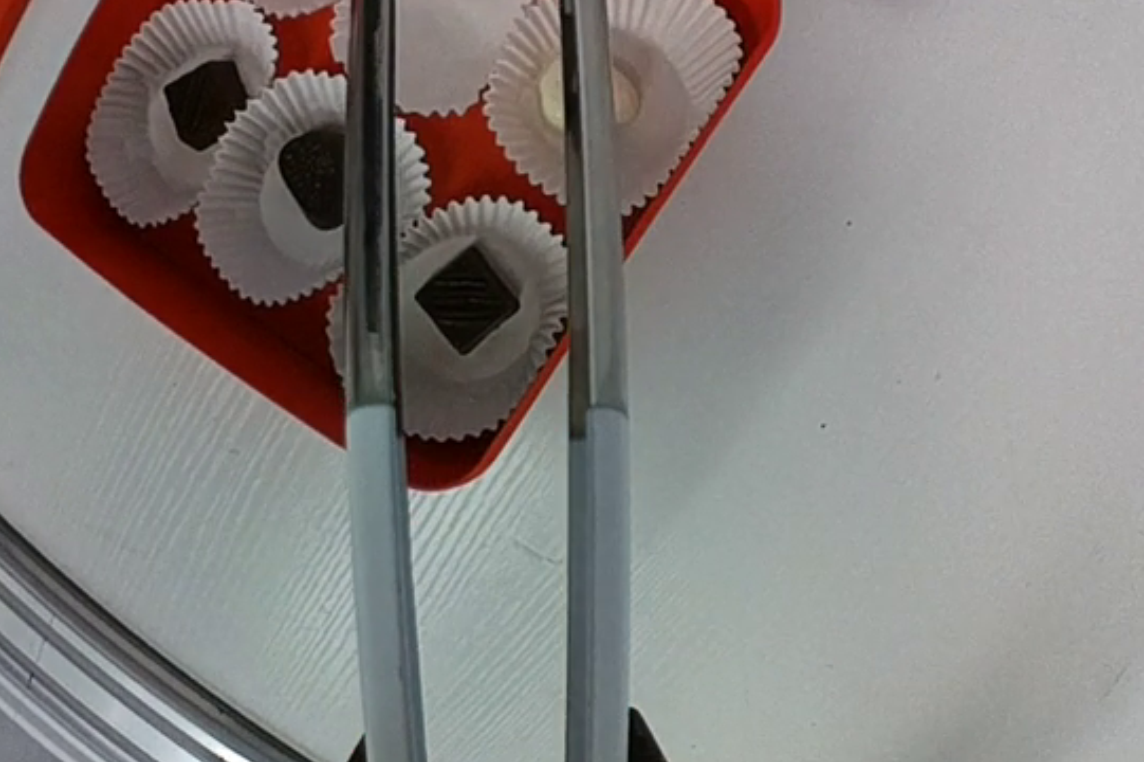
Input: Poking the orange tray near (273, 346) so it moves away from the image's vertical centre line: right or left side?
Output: right
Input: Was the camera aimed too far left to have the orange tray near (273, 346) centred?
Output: no
